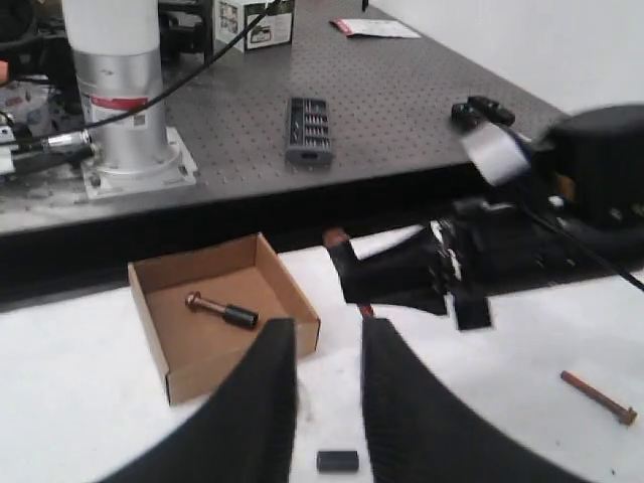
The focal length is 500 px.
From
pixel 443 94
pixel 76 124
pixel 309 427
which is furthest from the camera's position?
pixel 443 94

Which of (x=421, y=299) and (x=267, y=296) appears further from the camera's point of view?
(x=267, y=296)

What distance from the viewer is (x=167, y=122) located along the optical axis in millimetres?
754

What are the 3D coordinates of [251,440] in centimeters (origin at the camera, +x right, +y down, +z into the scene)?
(-1.0, 3.1, 7.0)

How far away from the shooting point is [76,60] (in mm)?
542

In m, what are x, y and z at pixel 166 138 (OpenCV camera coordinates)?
(-0.199, -0.105, 0.638)

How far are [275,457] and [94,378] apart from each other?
1.455 ft

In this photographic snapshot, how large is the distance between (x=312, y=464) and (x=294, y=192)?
337 millimetres

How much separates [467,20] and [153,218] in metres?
0.889

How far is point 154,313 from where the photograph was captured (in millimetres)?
525

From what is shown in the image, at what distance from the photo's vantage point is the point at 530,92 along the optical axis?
1.025 m

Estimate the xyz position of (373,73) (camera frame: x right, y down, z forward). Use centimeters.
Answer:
(10.5, -30.0, 102.3)

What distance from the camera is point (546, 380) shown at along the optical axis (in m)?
0.518

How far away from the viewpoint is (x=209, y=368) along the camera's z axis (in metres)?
0.441

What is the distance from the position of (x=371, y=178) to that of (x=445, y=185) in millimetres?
143

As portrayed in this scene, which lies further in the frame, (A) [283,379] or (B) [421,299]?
(B) [421,299]

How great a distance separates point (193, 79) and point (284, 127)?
22.6cm

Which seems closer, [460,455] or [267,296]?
[460,455]

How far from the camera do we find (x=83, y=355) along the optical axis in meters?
0.480

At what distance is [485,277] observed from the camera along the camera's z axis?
0.285 m

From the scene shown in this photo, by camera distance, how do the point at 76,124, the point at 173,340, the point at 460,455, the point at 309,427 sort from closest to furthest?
1. the point at 460,455
2. the point at 309,427
3. the point at 173,340
4. the point at 76,124

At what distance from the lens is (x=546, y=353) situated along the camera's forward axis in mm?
546

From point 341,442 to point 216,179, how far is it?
357 mm
